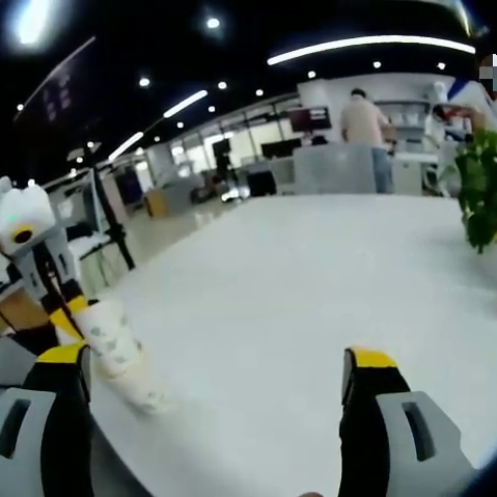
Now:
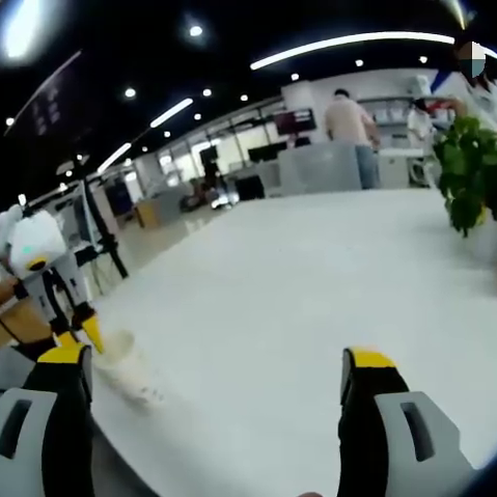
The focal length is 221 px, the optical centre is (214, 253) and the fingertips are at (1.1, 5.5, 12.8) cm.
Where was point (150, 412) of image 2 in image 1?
[152, 412]
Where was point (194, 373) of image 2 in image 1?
[198, 373]
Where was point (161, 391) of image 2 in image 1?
[163, 389]
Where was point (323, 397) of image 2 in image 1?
[327, 403]
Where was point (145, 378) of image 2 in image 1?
[147, 375]
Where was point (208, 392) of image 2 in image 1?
[212, 394]
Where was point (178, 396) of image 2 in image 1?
[181, 395]
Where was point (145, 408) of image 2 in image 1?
[146, 407]
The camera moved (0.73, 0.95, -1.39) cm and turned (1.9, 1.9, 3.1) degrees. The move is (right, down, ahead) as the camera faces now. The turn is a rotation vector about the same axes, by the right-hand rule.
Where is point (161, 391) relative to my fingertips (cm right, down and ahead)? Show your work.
Same point in image 1: (163, 389)
Lens distortion: too large to triangulate
Depth ~ 25.5 cm
Right of the camera ~ -7.3 cm
Down from the camera ~ 19.0 cm
From the fingertips = (right, down, depth) - fingertips = (-7.3, 19.0, 25.5) - (1.1, 5.5, 12.8) = (-8.4, 13.5, 12.7) cm
If I closed now, would that point be between the fingertips? no
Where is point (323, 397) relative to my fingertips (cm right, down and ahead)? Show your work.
Same point in image 1: (327, 403)
Lens distortion: too large to triangulate
Depth ~ 20.0 cm
Right of the camera ~ 13.1 cm
Down from the camera ~ 17.4 cm
From the fingertips = (right, down, depth) - fingertips = (13.1, 17.4, 20.0) - (1.1, 5.5, 12.8) = (12.0, 11.9, 7.2) cm
If I closed now, would that point be between the fingertips? no
